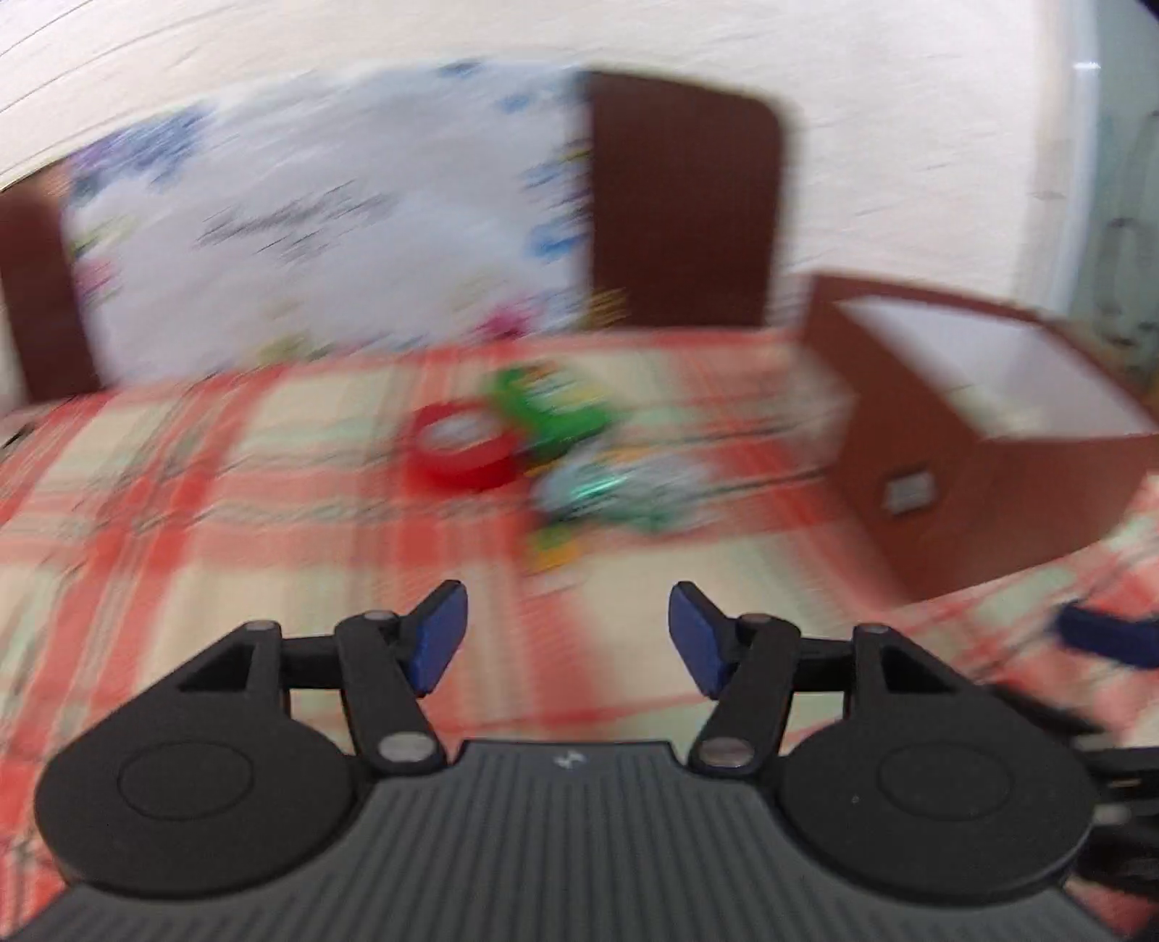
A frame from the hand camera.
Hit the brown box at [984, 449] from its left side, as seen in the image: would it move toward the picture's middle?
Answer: No
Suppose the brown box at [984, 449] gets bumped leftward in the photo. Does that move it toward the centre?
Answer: Yes
